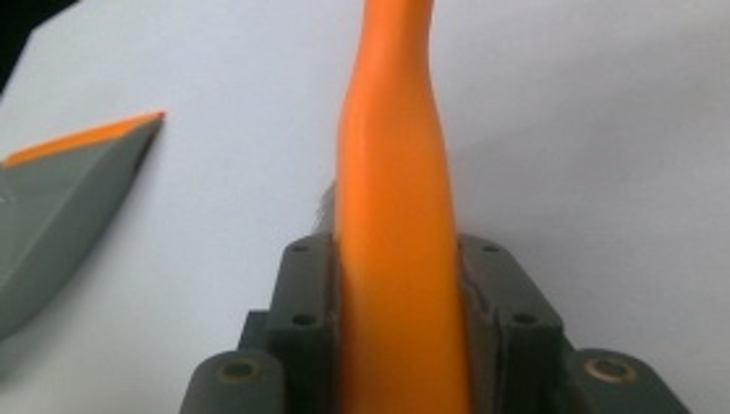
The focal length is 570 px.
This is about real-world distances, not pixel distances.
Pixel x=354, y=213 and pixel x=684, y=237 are 7.8 cm apart.
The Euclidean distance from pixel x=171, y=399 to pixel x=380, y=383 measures 13.6 cm.
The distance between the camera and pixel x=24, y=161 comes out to 36.2 cm.
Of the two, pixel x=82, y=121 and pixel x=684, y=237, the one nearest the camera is pixel x=684, y=237.
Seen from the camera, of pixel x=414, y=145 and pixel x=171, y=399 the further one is pixel x=171, y=399.
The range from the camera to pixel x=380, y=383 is 8.0 cm.
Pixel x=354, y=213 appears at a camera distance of 9.3 cm.
